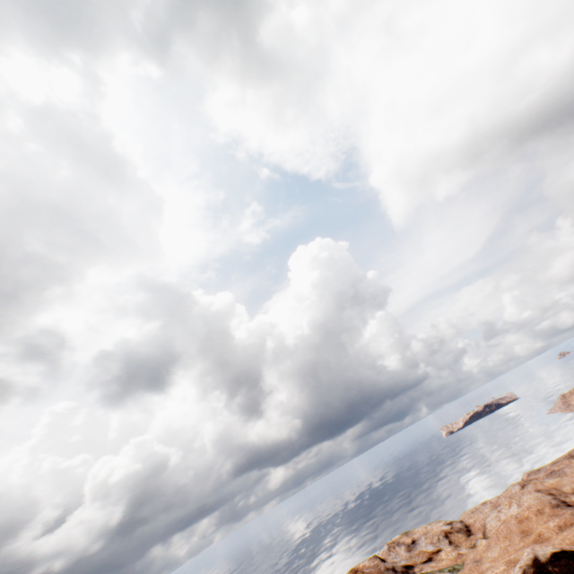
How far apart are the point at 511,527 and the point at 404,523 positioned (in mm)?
68763

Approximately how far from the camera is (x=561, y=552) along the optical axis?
14.2 metres

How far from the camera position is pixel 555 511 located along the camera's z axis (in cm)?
2664

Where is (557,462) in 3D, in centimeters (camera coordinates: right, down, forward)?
(4131, 2679, 4384)

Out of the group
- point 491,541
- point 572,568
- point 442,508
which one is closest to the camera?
point 572,568

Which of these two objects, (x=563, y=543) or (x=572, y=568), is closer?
(x=572, y=568)

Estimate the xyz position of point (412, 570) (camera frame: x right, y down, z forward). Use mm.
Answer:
(11811, 26797, 27094)

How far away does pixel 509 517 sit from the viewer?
28328 millimetres

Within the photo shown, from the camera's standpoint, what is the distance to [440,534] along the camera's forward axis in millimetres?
33406

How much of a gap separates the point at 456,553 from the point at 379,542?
63645mm

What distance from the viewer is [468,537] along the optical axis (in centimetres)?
3253

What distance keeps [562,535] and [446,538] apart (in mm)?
15316

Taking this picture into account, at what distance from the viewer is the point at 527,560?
45.3 feet

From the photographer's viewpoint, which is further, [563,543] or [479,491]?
[479,491]

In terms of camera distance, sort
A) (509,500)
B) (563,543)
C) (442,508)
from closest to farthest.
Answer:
(563,543)
(509,500)
(442,508)

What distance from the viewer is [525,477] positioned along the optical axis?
139ft

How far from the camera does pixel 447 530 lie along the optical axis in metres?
34.0

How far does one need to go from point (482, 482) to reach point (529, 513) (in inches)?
2614

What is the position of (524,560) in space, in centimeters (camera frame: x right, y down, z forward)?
(1146, 1323, 1386)

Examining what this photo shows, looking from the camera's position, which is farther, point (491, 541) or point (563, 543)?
point (491, 541)

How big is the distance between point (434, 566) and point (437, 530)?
879 cm

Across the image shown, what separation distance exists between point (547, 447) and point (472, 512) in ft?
191

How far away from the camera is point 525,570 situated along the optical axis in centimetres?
1341
